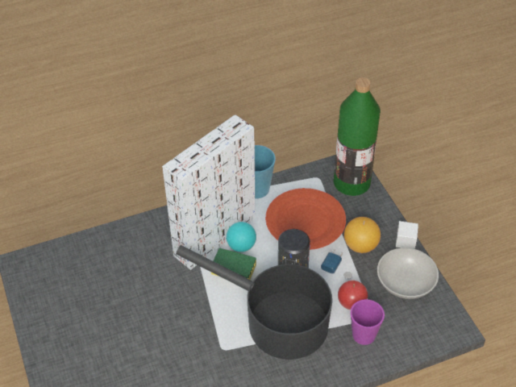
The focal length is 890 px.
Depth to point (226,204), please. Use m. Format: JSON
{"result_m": 1.89}
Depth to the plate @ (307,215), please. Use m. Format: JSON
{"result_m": 2.02}
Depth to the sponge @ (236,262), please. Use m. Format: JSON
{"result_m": 1.90}
